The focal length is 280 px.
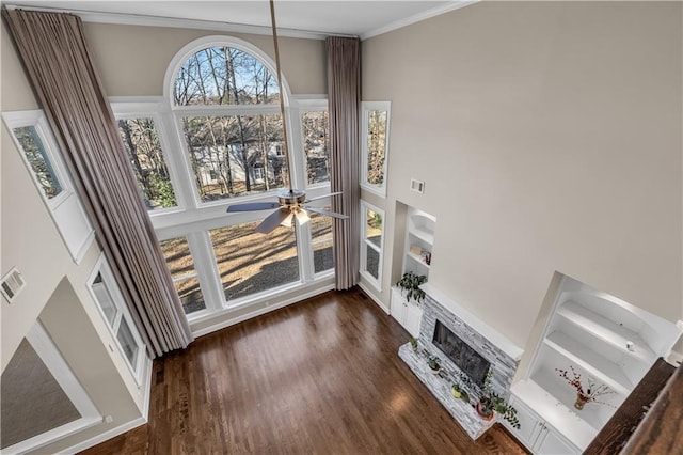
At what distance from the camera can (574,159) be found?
8.03ft

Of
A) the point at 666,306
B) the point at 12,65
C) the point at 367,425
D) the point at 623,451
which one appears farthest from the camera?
the point at 367,425

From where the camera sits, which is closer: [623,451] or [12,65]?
[623,451]

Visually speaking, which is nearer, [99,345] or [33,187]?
[33,187]

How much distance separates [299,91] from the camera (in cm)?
457

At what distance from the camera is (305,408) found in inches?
157

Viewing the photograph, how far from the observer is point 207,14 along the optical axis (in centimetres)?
336

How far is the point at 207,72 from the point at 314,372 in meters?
4.81

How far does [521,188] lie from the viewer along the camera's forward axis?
2885 mm

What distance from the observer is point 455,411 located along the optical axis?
3.82 m

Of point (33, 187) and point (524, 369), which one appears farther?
point (524, 369)

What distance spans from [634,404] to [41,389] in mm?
5467

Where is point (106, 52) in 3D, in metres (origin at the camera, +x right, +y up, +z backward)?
(-2.77, 2.05, -3.32)

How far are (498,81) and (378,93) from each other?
206 cm

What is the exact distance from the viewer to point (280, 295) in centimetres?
577

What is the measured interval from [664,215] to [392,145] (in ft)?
10.3

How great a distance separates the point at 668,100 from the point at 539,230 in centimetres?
129

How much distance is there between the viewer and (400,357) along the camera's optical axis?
15.4ft

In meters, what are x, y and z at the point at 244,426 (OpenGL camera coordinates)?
(-1.30, -2.67, -3.79)

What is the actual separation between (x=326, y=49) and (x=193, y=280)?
4460 mm

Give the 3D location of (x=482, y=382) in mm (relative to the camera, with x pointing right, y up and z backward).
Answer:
(1921, -2109, -3830)

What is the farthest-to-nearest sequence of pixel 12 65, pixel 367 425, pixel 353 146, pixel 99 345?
pixel 353 146 > pixel 367 425 > pixel 99 345 > pixel 12 65

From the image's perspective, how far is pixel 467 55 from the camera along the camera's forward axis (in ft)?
10.1
